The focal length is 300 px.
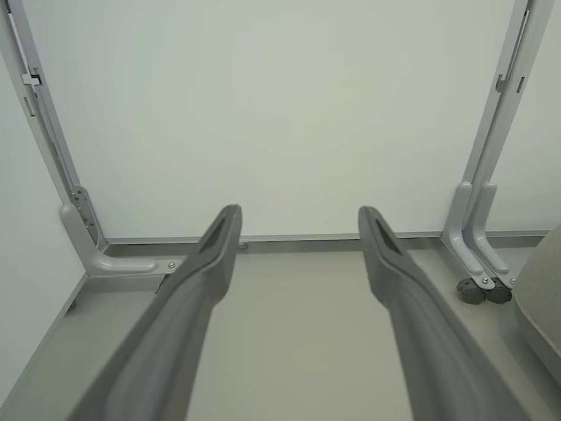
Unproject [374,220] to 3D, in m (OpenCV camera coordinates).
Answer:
(0.032, 0.003, 0.098)

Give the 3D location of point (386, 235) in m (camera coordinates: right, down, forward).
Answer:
(0.034, 0.008, 0.092)

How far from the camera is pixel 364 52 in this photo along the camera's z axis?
0.574 m

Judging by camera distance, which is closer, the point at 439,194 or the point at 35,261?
the point at 35,261

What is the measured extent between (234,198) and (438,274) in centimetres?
57.3

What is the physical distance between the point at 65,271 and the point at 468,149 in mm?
946

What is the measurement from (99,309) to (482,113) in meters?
1.006

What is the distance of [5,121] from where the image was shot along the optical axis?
46.9 centimetres

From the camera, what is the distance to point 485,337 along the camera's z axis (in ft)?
2.034

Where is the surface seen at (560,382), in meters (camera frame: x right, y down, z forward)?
(0.487, 0.302, 0.477)

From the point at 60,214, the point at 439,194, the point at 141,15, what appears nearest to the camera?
the point at 141,15

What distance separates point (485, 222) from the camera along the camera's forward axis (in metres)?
0.776

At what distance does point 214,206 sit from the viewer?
0.752 metres

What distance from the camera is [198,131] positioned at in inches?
25.64

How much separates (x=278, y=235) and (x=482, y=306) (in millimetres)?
532

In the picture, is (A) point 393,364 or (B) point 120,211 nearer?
(A) point 393,364

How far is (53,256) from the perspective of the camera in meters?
0.583

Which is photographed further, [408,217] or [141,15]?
[408,217]

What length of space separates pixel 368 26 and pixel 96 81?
0.556 m

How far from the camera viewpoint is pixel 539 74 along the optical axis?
596 mm

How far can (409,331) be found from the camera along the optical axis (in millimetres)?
69

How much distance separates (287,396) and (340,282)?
1.009 feet

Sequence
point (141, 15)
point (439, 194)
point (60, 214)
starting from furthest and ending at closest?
point (439, 194) > point (60, 214) > point (141, 15)
